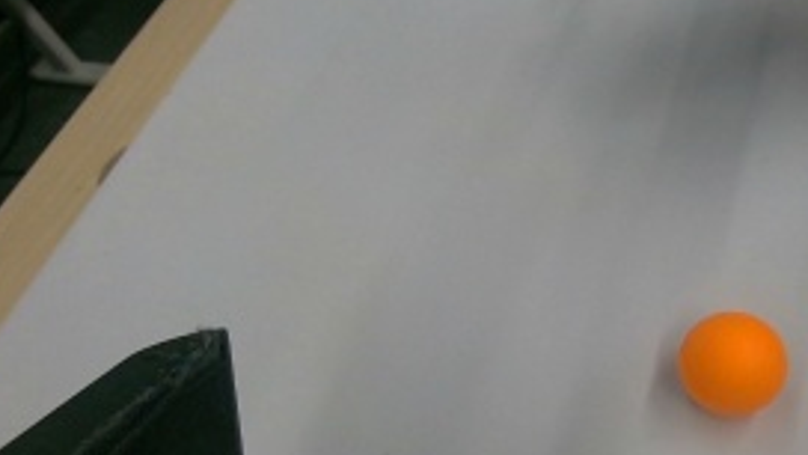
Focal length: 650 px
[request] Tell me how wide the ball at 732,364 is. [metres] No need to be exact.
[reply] 0.04 meters
